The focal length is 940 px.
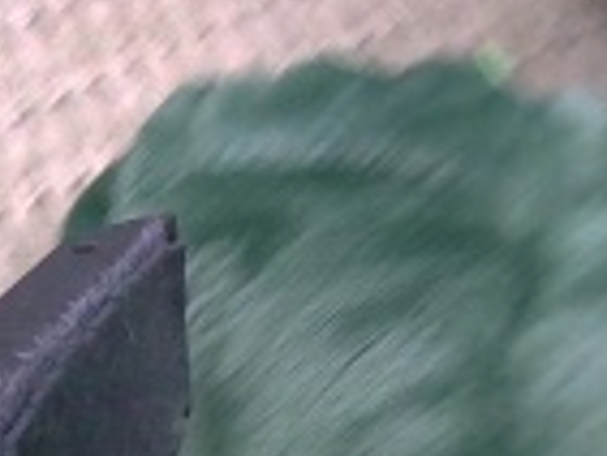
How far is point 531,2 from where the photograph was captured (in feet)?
0.813

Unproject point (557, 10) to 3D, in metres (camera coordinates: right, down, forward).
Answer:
(0.069, -0.059, 0.246)

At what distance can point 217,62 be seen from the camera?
254 millimetres

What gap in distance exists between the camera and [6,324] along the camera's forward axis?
8.0cm

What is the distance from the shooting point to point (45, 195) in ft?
0.805

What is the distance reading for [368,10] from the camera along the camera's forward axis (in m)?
0.254

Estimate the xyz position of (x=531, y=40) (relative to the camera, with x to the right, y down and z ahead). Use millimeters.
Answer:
(61, -50, 243)

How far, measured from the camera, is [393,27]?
0.251 meters

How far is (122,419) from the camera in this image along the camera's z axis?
90 mm

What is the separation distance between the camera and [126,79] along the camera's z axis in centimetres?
25.5
